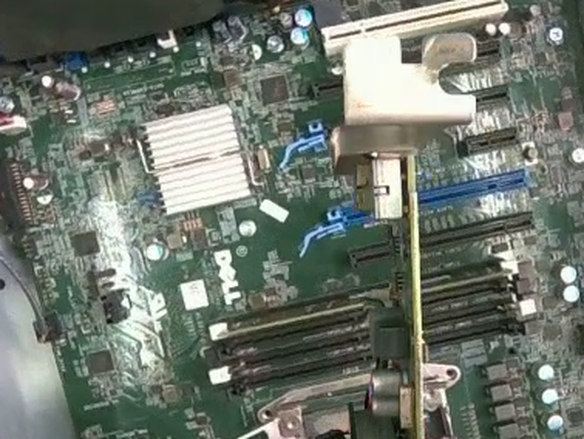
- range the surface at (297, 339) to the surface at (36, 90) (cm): 17.2
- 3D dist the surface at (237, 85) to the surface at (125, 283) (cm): 10.9
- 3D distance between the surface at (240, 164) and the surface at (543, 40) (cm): 15.7
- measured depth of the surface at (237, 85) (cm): 29.8
